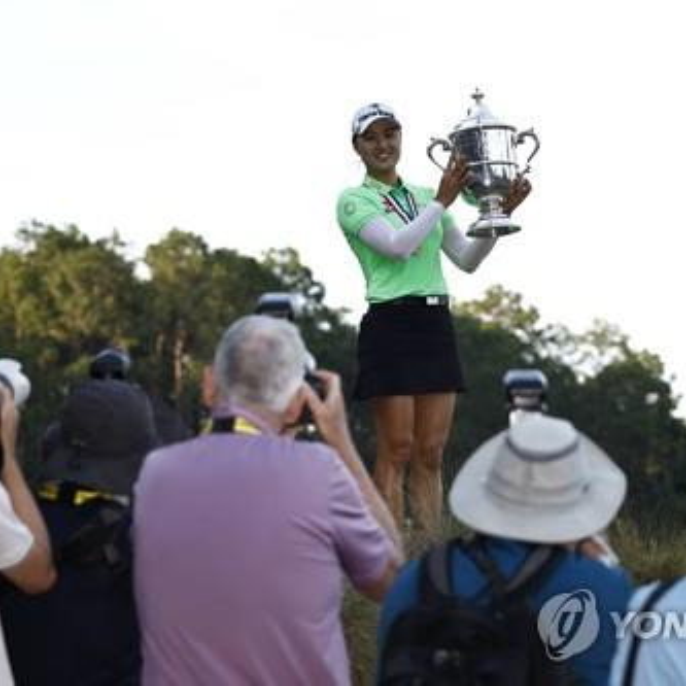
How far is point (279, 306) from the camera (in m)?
4.605
